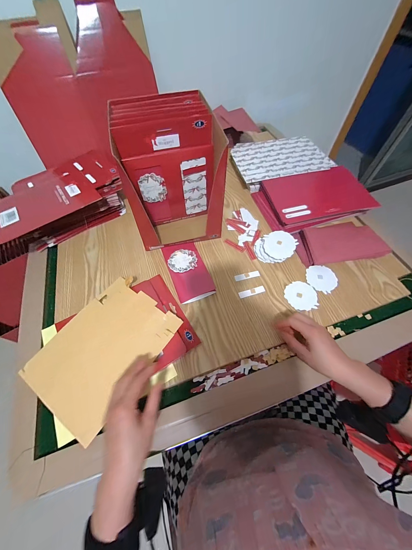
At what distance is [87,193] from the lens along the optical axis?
1.648 ft

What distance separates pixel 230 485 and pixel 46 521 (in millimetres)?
1161

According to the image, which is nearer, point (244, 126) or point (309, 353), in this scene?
point (309, 353)

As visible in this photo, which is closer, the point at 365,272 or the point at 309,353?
the point at 309,353

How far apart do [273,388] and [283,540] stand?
1.214 ft

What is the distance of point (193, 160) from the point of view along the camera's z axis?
0.439 meters

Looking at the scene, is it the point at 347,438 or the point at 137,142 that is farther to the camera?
the point at 347,438

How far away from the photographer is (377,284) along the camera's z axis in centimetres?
45.0

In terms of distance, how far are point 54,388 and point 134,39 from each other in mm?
853

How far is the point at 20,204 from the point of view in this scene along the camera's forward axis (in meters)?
0.529

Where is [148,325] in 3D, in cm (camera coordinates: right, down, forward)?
(-11.3, 10.0, 40.5)

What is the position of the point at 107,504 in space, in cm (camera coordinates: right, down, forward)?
(-10.8, 25.3, 22.8)

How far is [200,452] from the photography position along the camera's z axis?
0.453 metres

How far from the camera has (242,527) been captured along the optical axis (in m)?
0.250

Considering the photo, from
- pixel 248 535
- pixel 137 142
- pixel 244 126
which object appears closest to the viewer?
pixel 248 535

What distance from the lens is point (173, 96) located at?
1.488 feet

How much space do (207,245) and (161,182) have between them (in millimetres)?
180

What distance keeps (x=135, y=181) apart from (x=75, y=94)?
432 millimetres

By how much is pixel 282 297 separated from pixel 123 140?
44.5 centimetres

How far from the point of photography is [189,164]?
443 millimetres

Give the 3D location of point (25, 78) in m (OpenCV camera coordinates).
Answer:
(-0.466, -0.505, 0.530)

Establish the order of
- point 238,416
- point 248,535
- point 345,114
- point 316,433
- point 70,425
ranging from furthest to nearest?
point 345,114, point 238,416, point 316,433, point 70,425, point 248,535

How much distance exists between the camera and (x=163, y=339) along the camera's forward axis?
0.389m
